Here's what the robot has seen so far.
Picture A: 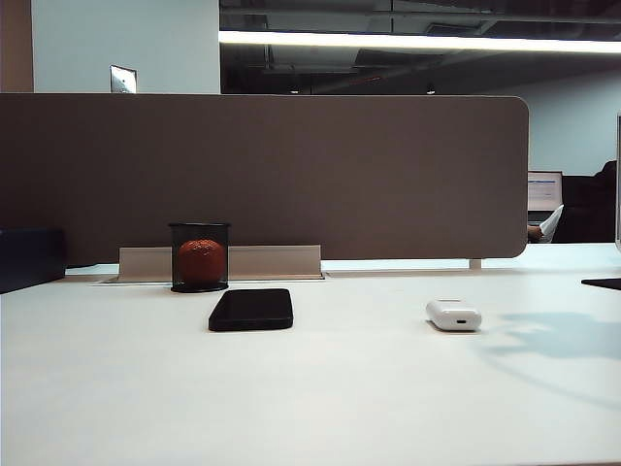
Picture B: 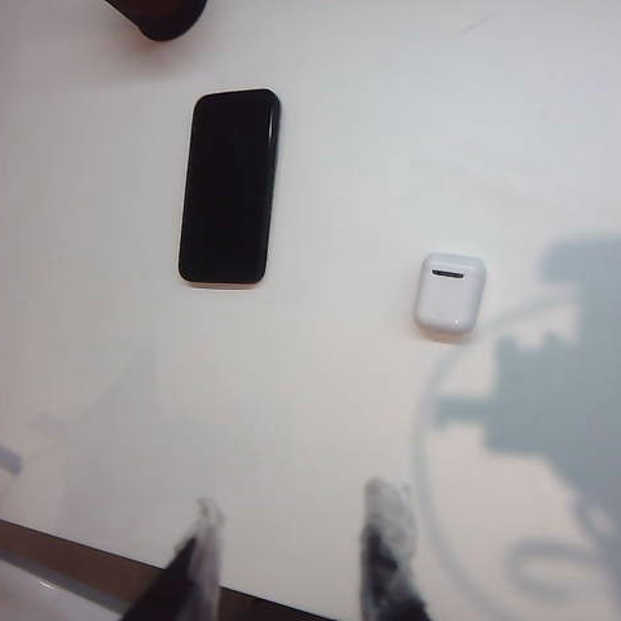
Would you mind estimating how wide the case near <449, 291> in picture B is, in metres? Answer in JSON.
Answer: {"estimate_m": 0.044}
